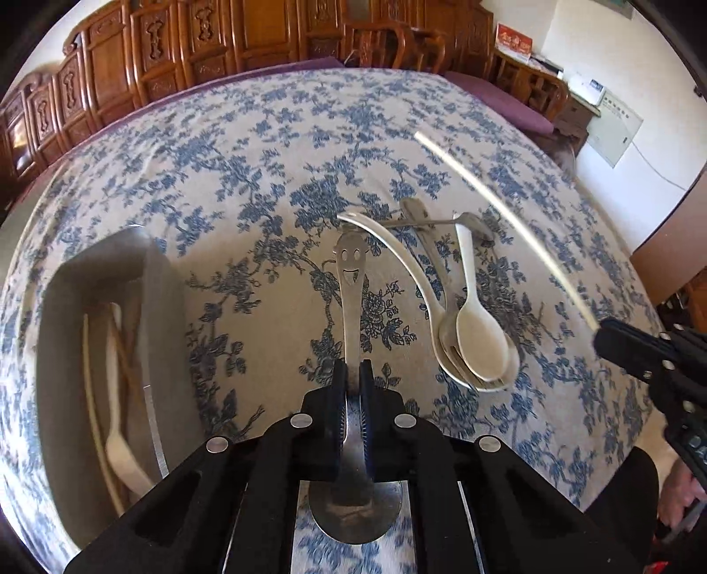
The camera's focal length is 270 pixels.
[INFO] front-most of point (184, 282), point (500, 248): point (184, 282)
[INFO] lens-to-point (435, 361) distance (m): 0.16
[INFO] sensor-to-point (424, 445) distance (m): 0.07
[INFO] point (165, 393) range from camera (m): 0.10
